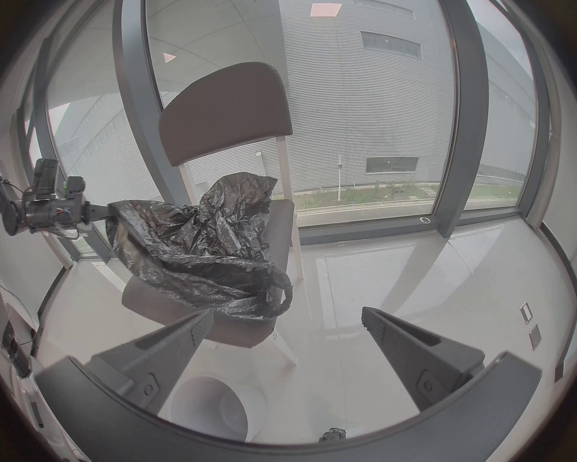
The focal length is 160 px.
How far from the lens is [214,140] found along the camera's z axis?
0.343 m

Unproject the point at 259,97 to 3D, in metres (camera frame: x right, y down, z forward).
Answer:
(-0.059, -0.281, 0.271)

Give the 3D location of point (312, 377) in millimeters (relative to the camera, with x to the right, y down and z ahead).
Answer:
(77, 447, 373)

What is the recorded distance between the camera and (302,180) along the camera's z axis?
69.1 cm

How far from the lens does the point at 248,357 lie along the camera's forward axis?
443 millimetres

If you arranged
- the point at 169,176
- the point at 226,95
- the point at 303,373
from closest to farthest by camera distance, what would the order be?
the point at 226,95 < the point at 303,373 < the point at 169,176

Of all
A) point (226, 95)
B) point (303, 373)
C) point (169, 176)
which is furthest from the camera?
point (169, 176)

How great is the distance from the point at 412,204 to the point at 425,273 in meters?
0.390

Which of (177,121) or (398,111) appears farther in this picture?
(398,111)

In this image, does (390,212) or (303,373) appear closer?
(303,373)

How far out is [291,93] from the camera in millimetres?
456

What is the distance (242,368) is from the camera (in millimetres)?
415

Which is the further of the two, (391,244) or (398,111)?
(391,244)

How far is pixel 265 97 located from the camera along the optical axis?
0.270 metres

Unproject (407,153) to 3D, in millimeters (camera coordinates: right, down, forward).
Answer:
(540, -351, 568)

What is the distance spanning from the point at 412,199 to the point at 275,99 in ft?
2.777

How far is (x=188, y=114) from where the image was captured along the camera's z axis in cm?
29.7

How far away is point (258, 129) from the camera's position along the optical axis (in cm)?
31.9

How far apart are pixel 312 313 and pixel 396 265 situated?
1.339 ft

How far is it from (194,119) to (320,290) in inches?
27.29

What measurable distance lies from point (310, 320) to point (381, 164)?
71.6 centimetres

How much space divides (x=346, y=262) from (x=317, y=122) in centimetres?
58.6

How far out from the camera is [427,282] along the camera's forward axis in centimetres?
49.1
